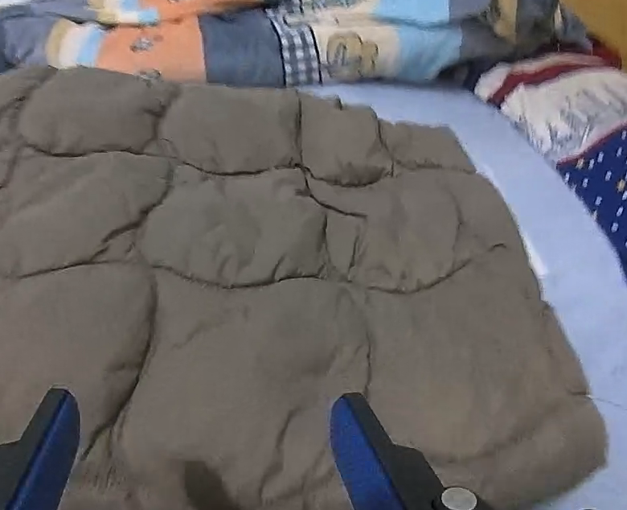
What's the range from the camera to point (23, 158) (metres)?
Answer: About 0.243 m from the camera.
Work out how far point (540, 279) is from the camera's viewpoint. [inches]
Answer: About 15.8 in from the camera.
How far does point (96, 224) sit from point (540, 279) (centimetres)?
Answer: My estimate is 35.6 cm.
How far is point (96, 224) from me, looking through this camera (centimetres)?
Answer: That's 21.7 cm.
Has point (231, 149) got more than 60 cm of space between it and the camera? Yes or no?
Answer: No.
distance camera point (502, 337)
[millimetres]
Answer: 215 mm, roughly.
